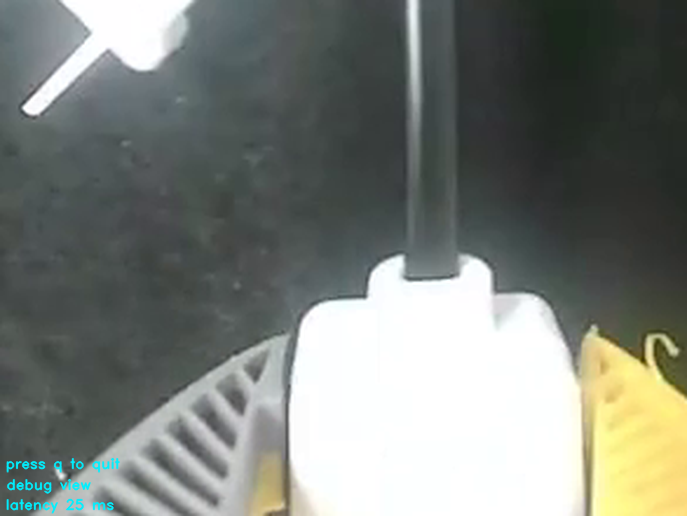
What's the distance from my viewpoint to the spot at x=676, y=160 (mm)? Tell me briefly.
The camera is 132mm from the spot at x=676, y=160.
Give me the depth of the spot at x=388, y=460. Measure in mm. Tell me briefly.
I'd say 110mm.
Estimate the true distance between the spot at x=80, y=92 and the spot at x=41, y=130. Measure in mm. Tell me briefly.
Roughly 7mm.
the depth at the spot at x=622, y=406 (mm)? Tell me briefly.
I'd estimate 115mm.
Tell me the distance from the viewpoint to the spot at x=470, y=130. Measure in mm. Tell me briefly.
I'd say 131mm.
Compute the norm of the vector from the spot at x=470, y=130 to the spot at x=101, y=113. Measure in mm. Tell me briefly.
Straight line: 44mm.
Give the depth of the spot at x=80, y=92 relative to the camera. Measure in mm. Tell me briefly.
Somewhere near 130mm.
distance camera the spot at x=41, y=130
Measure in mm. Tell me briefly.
I'd say 131mm.
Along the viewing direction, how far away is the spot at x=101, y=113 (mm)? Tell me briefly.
Depth: 131mm.
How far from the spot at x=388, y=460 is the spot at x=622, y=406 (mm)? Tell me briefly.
Somewhere around 27mm.
